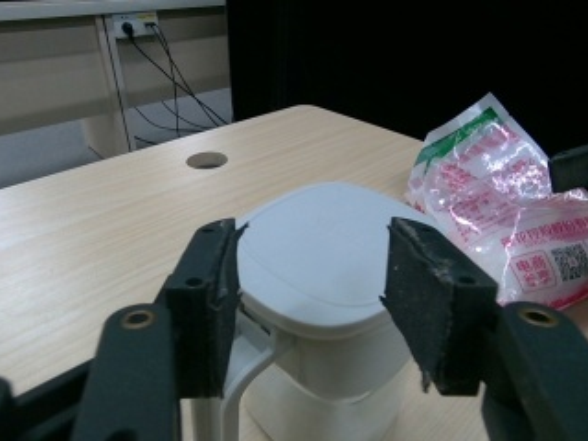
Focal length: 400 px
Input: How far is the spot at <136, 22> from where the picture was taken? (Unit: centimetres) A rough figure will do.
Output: 147cm
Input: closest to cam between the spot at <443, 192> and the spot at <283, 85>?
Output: the spot at <443, 192>
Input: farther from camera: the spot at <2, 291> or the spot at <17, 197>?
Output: the spot at <17, 197>
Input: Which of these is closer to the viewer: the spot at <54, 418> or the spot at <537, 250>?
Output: the spot at <54, 418>
